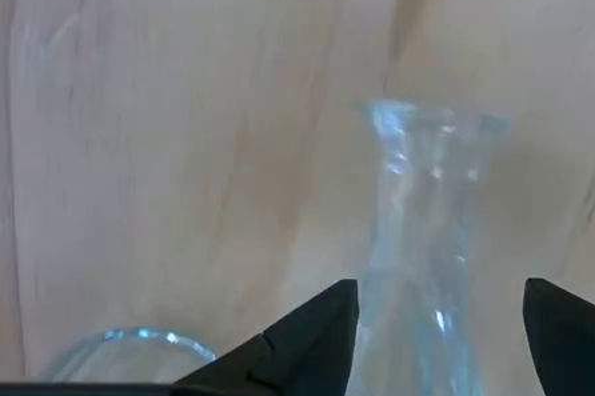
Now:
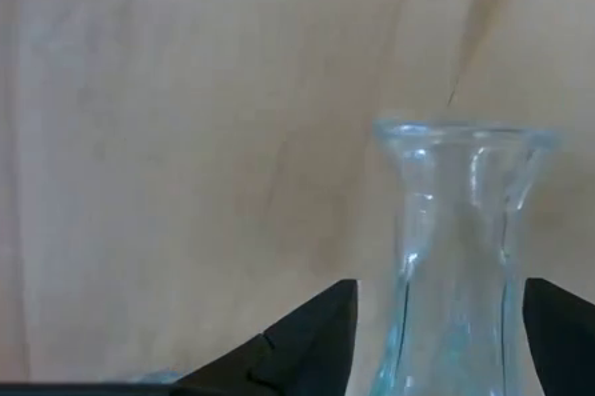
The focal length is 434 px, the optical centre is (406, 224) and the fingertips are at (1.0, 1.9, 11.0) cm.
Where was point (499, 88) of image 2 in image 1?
[425, 77]
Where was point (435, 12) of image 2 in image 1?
[367, 10]
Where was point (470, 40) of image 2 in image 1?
[397, 34]
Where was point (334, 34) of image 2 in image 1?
[284, 33]
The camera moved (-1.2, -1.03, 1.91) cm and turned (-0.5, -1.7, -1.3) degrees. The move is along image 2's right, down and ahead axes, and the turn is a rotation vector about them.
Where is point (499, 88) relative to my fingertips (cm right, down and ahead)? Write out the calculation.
In image 1: (425, 77)
Lens distortion: small
Corrected for the turn = (425, 77) rotated by (0.5, 1.7, 1.3) degrees = (441, 73)
Disparity in x = 441 - 499 = -58 px
Pixels from centre = 441 - 406 = 35 px
Depth = (focal length · move right - pixels from centre · move ahead) / disparity = (434 · (-1.2) - 35 · 1.91) / (-58) = (-520.8 - 66.85) / (-58) = -587.65 / (-58) = 10.1 cm
Right of the camera = (x - centre x) · depth / focal length = (499 - 406) · 10.1 / 434 = 2.2 cm
Down from the camera = (y - centre y) · depth / focal length = (88 - 224) · 10.1 / 434 = -3.2 cm
Offset = (right, down, depth) - fingertips = (2.2, -3.2, 10.1) - (1.0, 1.9, 11.0) = (1.2, -5.1, -0.9) cm
Would the fingertips close on that exact spot? no
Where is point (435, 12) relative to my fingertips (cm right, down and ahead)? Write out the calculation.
In image 1: (367, 10)
Lens distortion: small
Corrected for the turn = (367, 10) rotated by (0.5, 1.7, 1.3) degrees = (385, 5)
Disparity in x = 385 - 435 = -50 px
Pixels from centre = 385 - 406 = -21 px
Depth = (focal length · move right - pixels from centre · move ahead) / disparity = (434 · (-1.2) - (-21) · 1.91) / (-50) = (-520.8 - (-40.11)) / (-50) = -480.69 / (-50) = 9.6 cm
Right of the camera = (x - centre x) · depth / focal length = (435 - 406) · 9.6 / 434 = 0.6 cm
Down from the camera = (y - centre y) · depth / focal length = (12 - 224) · 9.6 / 434 = -4.7 cm
Offset = (right, down, depth) - fingertips = (0.6, -4.7, 9.6) - (1.0, 1.9, 11.0) = (-0.4, -6.6, -1.4) cm
Would the fingertips close on that exact spot? no
